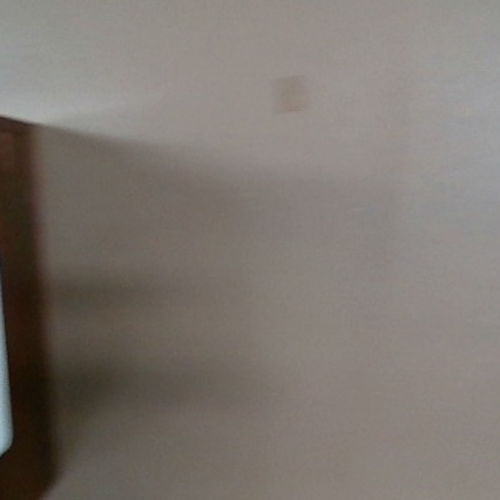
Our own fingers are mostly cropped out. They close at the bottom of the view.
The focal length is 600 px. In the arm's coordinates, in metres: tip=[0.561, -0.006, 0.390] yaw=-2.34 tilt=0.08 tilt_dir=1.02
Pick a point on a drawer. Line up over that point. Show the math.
Drawer: at (27, 304)
Where the gripper would land: (288, 274)
Error right in the picture: about -0.228 m
Error up in the picture: about -0.020 m
Picture right, in the arm's axes = (cos(yaw), sin(yaw)) = (cos(-2.34), sin(-2.34)) = (-0.696, -0.718)
Picture up, in the arm's axes = (-sin(yaw), cos(yaw)) = (0.718, -0.696)
Move = error right * picture right + error up * picture up = -0.228 * (-0.696, -0.718) + (-0.020) * (0.718, -0.696) = (0.144, 0.178) m
Goal = tip + move = (0.561, -0.006) + (0.144, 0.178) = (0.705, 0.172) m
Length of the move = sqrt(0.144^2 + 0.178^2) = 0.229 m
Lined up already (within 0.02 m)? 0.229 >= 0.02, so no
